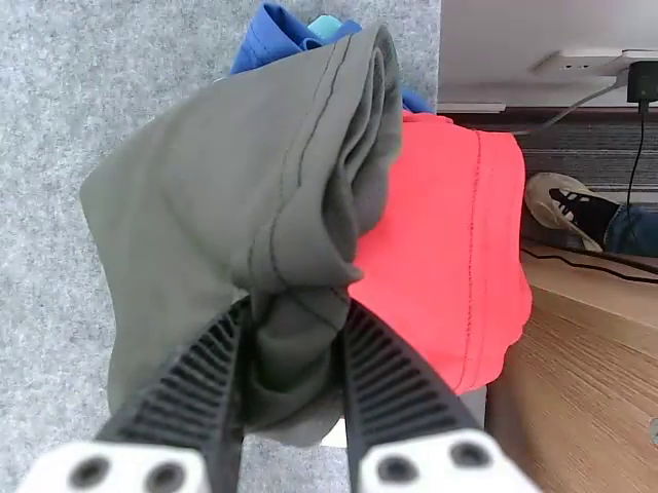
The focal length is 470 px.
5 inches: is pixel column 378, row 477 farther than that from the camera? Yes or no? no
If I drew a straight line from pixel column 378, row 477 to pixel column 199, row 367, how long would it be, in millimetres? 45 millimetres
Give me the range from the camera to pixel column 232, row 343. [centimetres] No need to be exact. 11 centimetres
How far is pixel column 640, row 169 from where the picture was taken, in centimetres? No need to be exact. 114 centimetres
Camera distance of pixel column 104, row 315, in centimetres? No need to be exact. 32 centimetres
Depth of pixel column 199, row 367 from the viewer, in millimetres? 100 millimetres
